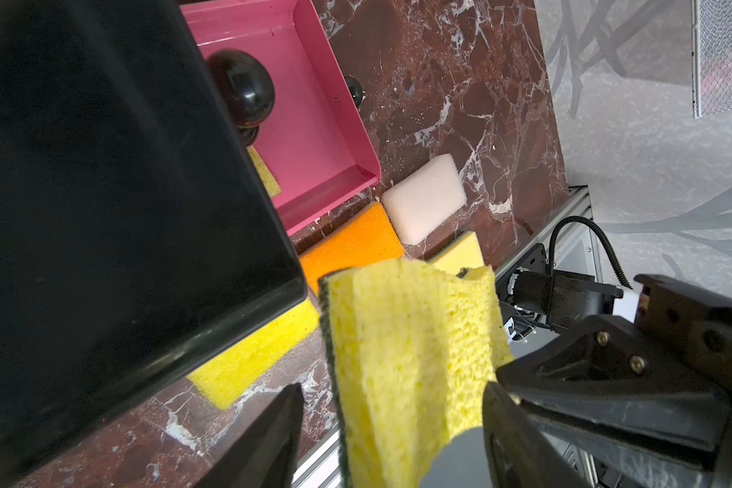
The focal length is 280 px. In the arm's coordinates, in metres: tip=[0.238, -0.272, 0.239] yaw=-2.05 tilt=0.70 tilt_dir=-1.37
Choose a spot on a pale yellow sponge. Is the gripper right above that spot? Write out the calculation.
Pale yellow sponge: at (413, 331)
Spot straight below the gripper: (391, 396)
Error right in the image ≈ 0.005 m
Error up in the image ≈ 0.022 m
Image right, in the arm's axes = (cos(yaw), sin(yaw)) = (cos(-2.05), sin(-2.05)) = (-0.461, -0.887)
Image up, in the arm's axes = (-sin(yaw), cos(yaw)) = (0.887, -0.461)
Move = error right × image right + error up × image up = 0.005 × (-0.461, -0.887) + 0.022 × (0.887, -0.461) = (0.017, -0.015) m
Goal = tip + move = (0.238, -0.272) + (0.017, -0.015) = (0.255, -0.287) m
Distance to move = √(0.017² + (-0.015)²) = 0.023 m
Lined up (within 0.02 m)? 0.023 ≥ 0.02, so no
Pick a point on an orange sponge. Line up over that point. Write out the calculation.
Orange sponge: at (364, 243)
Spot straight below the gripper: (391, 396)
Error right in the image ≈ 0.098 m (measured parallel to the ground, though from here the point appears left of the landing spot)
Error up in the image ≈ 0.037 m
Image right, in the arm's axes = (cos(yaw), sin(yaw)) = (cos(-2.05), sin(-2.05)) = (-0.461, -0.887)
Image up, in the arm's axes = (-sin(yaw), cos(yaw)) = (0.887, -0.461)
Move = error right × image right + error up × image up = 0.098 × (-0.461, -0.887) + 0.037 × (0.887, -0.461) = (-0.012, -0.104) m
Goal = tip + move = (0.238, -0.272) + (-0.012, -0.104) = (0.226, -0.376) m
Distance to move = √((-0.012)² + (-0.104)²) = 0.105 m
Lined up to begin with (within 0.02 m)? 0.105 ≥ 0.02, so no
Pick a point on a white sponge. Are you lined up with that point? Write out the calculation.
White sponge: at (427, 198)
Spot straight below the gripper: (391, 396)
Error right in the image ≈ 0.183 m
Error up in the image ≈ 0.088 m
Image right, in the arm's axes = (cos(yaw), sin(yaw)) = (cos(-2.05), sin(-2.05)) = (-0.461, -0.887)
Image up, in the arm's axes = (-sin(yaw), cos(yaw)) = (0.887, -0.461)
Move = error right × image right + error up × image up = 0.183 × (-0.461, -0.887) + 0.088 × (0.887, -0.461) = (-0.006, -0.203) m
Goal = tip + move = (0.238, -0.272) + (-0.006, -0.203) = (0.232, -0.475) m
Distance to move = √((-0.006)² + (-0.203)²) = 0.203 m
Lined up (within 0.02 m)? 0.203 ≥ 0.02, so no
